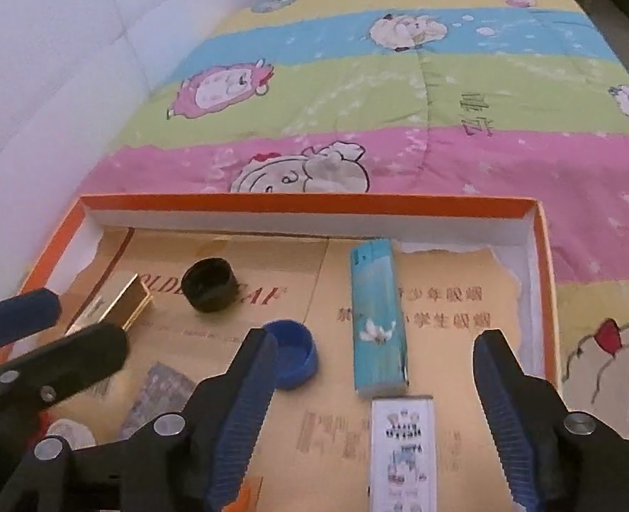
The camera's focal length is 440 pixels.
Tell me the distance from the viewpoint to the blue cap at <292, 352>.
Roughly 7.5 in.
The black cap at <209, 284> is how far from the camera?
Roughly 9.3 in.
what is distance of the orange-rimmed tray at <307, 204> to the camera
Roughly 9.1 in.
distance camera the patterned slim box at <155, 394>
Roughly 7.1 in.
If you stretched a string from the cream box at <110, 303> straight to the blue cap at <292, 352>, how long would it be?
Roughly 4.3 in.
How far does the light-blue lighter at <377, 314> sit from the orange-rimmed tray at <307, 204>?
Roughly 2.9 in.
If you stretched a string from the black cap at <209, 284> straight to the patterned slim box at <155, 394>, how long would it be?
Roughly 2.9 in.
